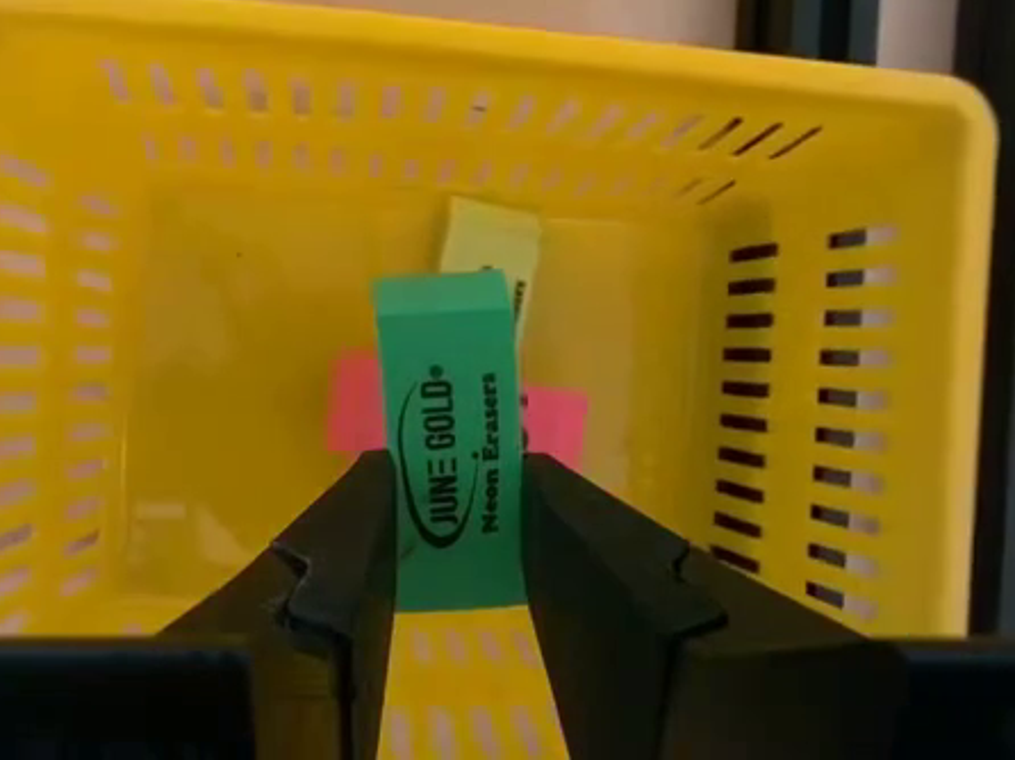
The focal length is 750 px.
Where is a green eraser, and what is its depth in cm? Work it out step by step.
Location: (449, 435)
Edge pixels: (441, 275), (467, 608)
Apparent size = √((467 - 441)² + (608 - 275)²) = 334 px
True size ≈ 4.5 cm
Depth = focal length × true size / apparent size = 750 × 4.5 / 334 = 10.1 cm
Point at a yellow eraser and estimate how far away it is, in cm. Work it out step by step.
Location: (485, 249)
Edge pixels: (438, 256), (531, 276)
Apparent size = √((531 - 438)² + (276 - 256)²) = 95 px
True size ≈ 2.0 cm
Depth = focal length × true size / apparent size = 750 × 2.0 / 95 = 15.8 cm
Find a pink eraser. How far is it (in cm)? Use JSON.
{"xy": [549, 424], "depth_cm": 14.6}
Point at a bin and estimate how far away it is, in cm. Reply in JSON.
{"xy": [37, 351], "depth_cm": 11.9}
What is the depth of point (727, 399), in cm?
15.7
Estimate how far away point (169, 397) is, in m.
0.152
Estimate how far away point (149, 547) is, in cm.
15.2
